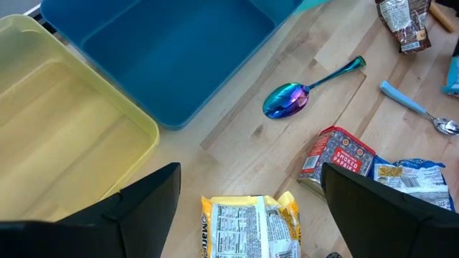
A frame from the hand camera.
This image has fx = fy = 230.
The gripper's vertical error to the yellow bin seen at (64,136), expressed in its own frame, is 4.0 cm down.
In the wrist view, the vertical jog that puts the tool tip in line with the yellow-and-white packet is 12.4 cm down.
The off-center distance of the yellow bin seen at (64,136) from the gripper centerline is 20.1 cm left.
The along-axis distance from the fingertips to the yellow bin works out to 14.7 cm.
